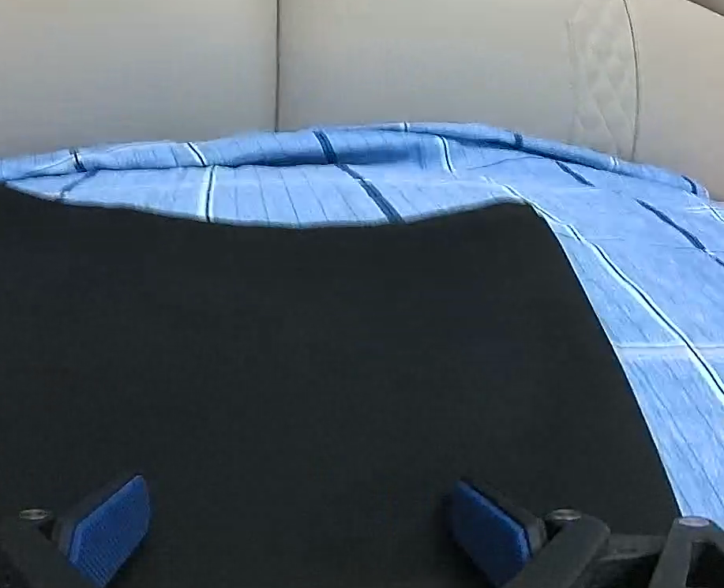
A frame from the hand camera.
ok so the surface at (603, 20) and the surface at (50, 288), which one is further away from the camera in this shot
The surface at (603, 20)

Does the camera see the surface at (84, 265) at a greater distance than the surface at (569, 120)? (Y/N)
N

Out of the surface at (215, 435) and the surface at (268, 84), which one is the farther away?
The surface at (268, 84)

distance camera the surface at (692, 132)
Roughly 59.1 cm

